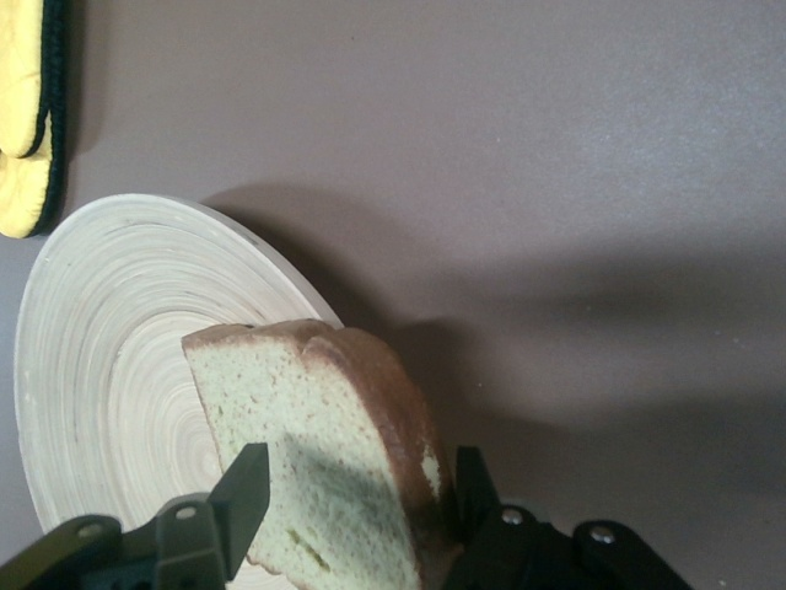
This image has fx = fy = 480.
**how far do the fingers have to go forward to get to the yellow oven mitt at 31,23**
~12.2 cm

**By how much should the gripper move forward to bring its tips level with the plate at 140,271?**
~8.9 cm

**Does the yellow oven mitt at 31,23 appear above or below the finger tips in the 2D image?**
above

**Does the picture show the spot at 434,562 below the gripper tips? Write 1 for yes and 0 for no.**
1

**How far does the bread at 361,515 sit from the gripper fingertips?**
~1.7 cm

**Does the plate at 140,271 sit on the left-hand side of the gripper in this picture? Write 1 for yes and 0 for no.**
1

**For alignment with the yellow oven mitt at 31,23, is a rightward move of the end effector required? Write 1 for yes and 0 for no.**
0

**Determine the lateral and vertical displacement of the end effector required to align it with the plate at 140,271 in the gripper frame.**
left 12.0 cm; up 6.3 cm

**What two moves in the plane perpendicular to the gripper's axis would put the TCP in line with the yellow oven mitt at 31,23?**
left 18.9 cm; up 19.7 cm

